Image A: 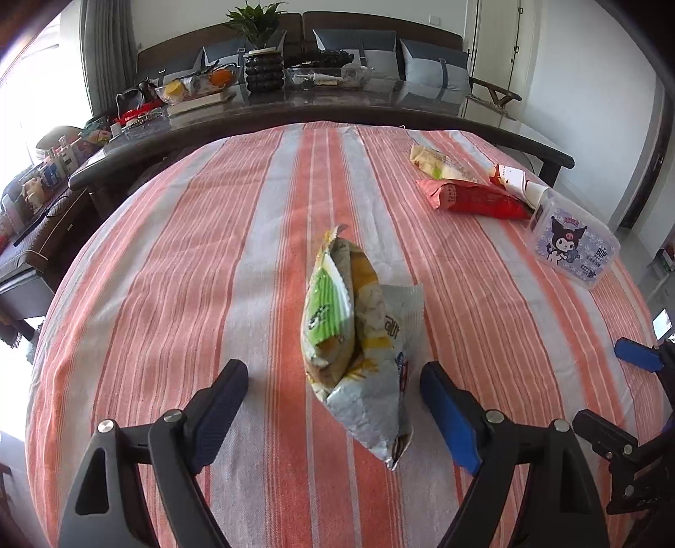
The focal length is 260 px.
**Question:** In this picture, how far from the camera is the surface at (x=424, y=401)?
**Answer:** approx. 10.8 cm

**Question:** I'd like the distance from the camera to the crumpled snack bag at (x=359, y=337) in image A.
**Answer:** approx. 8.9 cm

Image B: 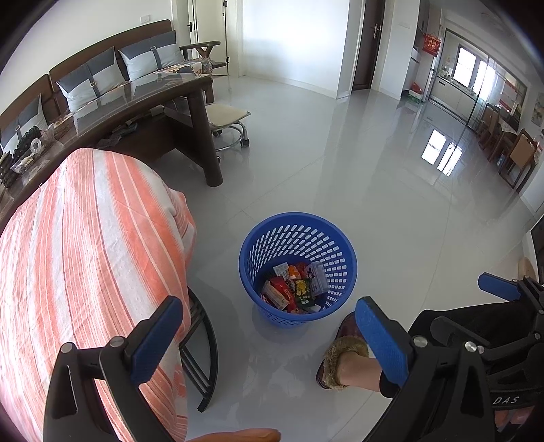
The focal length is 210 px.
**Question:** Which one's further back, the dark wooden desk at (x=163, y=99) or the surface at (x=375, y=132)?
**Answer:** the surface at (x=375, y=132)

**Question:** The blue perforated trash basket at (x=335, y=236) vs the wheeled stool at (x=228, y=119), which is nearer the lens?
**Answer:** the blue perforated trash basket

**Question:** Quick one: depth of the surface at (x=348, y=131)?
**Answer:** approx. 128.0 cm

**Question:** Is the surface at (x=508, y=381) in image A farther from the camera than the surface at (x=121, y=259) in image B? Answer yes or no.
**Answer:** no

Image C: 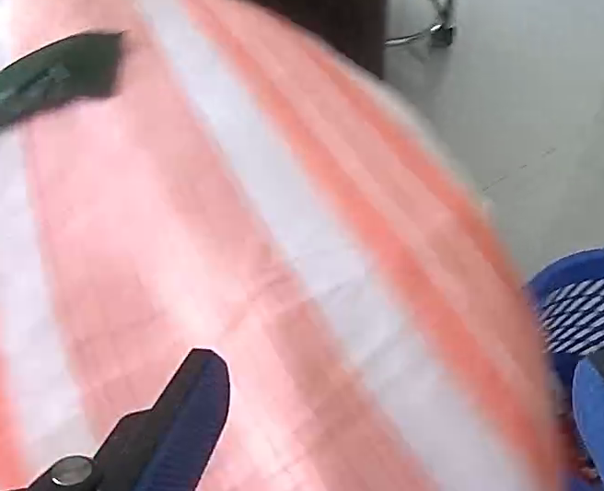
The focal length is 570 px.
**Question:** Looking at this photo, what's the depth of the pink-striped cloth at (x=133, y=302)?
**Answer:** approx. 18.9 cm

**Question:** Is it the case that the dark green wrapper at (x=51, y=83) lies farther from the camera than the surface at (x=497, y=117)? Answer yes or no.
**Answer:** no

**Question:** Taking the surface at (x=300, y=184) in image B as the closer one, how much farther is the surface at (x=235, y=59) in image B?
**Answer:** approx. 111.8 cm

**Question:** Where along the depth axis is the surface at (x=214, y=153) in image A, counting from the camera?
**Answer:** approx. 28.2 cm

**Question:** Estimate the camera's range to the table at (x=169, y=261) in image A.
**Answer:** approx. 16.1 cm

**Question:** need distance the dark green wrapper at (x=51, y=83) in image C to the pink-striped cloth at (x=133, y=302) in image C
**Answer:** approx. 13.4 cm

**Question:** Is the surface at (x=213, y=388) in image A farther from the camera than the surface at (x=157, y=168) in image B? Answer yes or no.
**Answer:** no

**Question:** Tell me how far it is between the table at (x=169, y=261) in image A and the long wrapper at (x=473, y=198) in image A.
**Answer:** approx. 24.8 cm

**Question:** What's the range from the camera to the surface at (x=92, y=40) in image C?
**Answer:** approx. 26.8 cm

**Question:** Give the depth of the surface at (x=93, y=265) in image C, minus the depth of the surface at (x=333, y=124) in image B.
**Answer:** -112.1 cm

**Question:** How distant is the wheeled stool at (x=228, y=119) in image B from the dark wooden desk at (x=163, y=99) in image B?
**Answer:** approx. 42.0 cm

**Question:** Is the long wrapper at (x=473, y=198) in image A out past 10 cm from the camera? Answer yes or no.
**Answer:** yes

